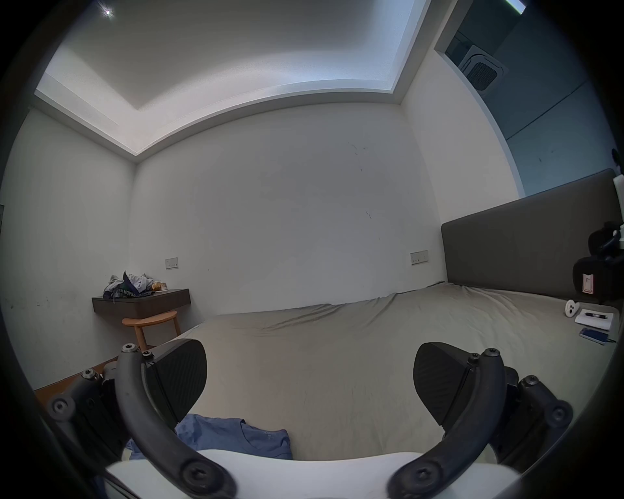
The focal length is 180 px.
Can you tell how far the spot at pixel column 281, row 242 is from the camera, in m? No need to be exact. Leave out the unit.
1.4
Give me the depth of the spot at pixel column 183, row 128. (Unit: m) No need to be exact. Leave out the unit.
1.3
How much extra depth does the spot at pixel column 262, row 223 have over the spot at pixel column 363, row 380, in m? No need to be exact. Leave out the unit.
1.0
How far is the spot at pixel column 363, row 380 to the spot at pixel column 262, row 223, in m? No need to be exact. Leave out the unit.
1.3
Could you tell me how far apart the spot at pixel column 183, row 128 and the spot at pixel column 274, row 304 really are, in m? No need to be exact. Leave out the unit.
2.0
Distance of the spot at pixel column 274, row 304 from the lens, in m? No need to be exact. Leave out the unit.
1.4
What is the distance between the spot at pixel column 281, row 242 and the spot at pixel column 193, row 158, measured point to point, in m? No need to be exact. Leave out the unit.
1.3
Does the spot at pixel column 193, row 158 sit beyond the 0.9 m mark from the camera? (Y/N)
Y
